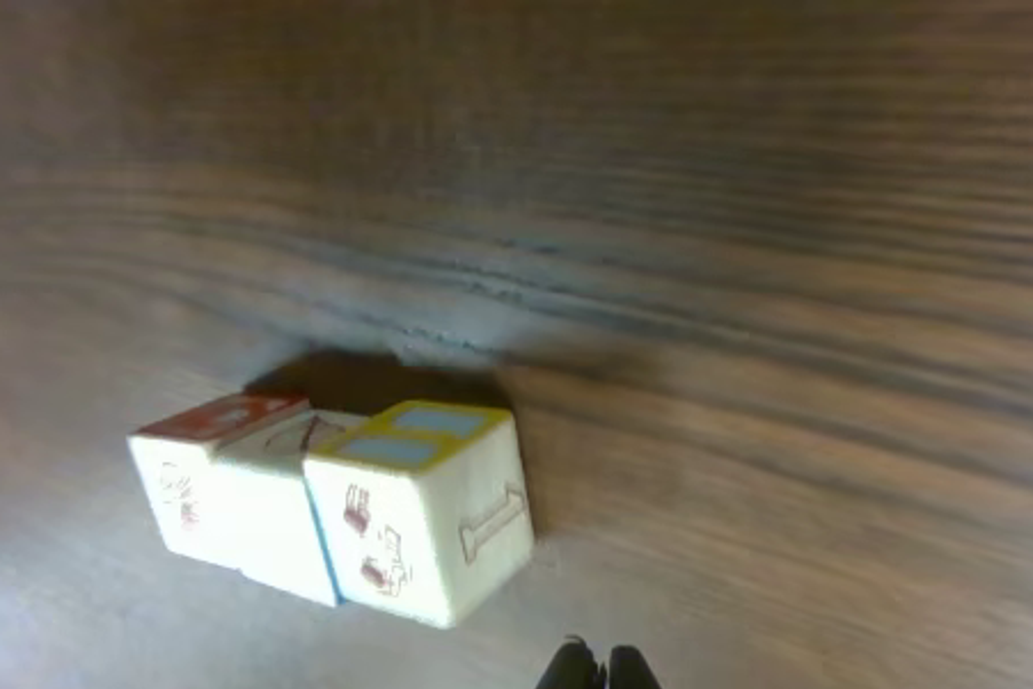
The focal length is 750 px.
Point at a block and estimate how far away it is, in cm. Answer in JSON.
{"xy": [415, 481], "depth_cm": 13.1}
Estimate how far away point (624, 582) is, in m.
0.154
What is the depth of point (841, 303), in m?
0.114
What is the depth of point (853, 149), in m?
0.106
